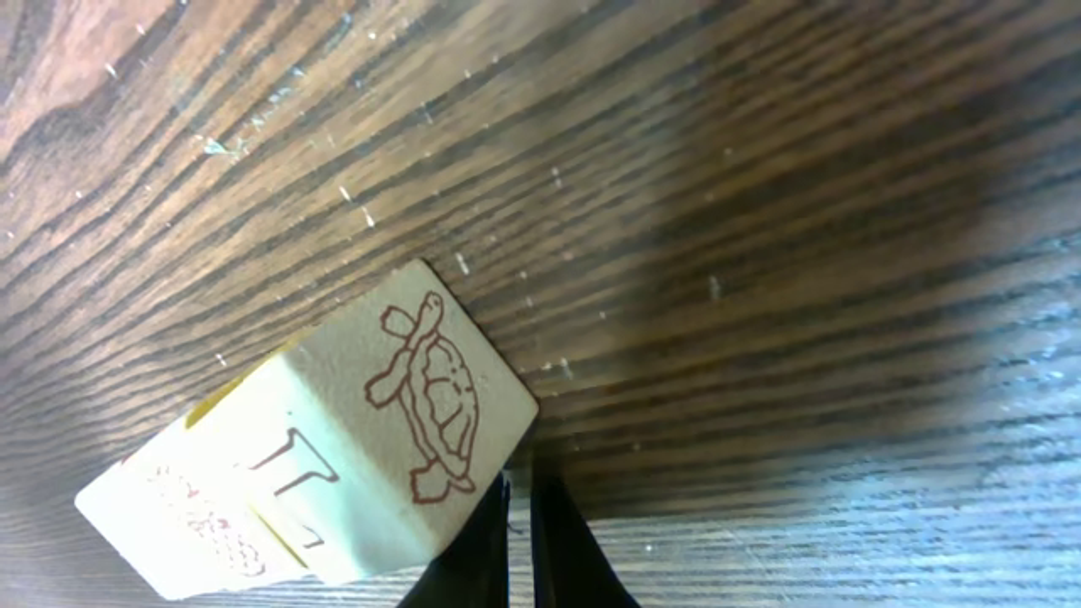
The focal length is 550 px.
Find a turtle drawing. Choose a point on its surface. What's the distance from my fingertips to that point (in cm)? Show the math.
Where the fingertips would meet: at (534, 502), depth ≈ 9.5 cm
Turtle drawing: at (426, 379), depth ≈ 7.5 cm
Forward = object depth - fingertip depth = 7.5 - 9.5 = -2.0 cm
Right of the fingertips ≈ -1.5 cm
Down from the fingertips ≈ -2.4 cm
Distance = sqrt(forward^2 + right^2 + down^2) = sqrt((-2.0)^2 + (-1.5)^2 + (-2.4)^2) = 3.5 cm
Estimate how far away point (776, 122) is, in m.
0.057
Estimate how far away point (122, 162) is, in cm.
10.3
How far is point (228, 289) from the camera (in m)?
0.107
